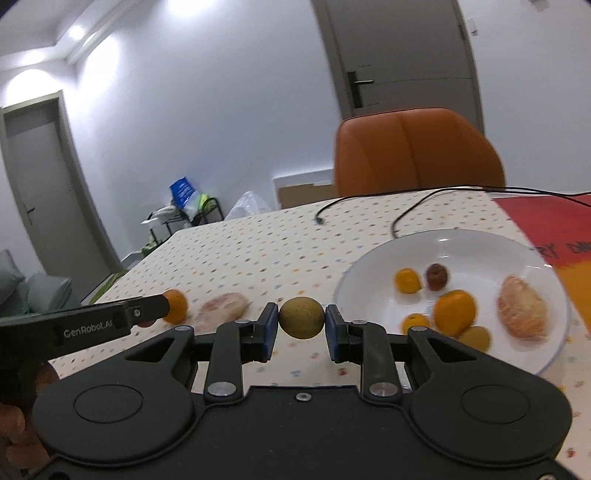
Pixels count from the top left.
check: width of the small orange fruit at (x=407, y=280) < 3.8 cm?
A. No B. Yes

B.

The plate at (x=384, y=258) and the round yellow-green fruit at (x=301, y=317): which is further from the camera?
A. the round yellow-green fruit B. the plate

B.

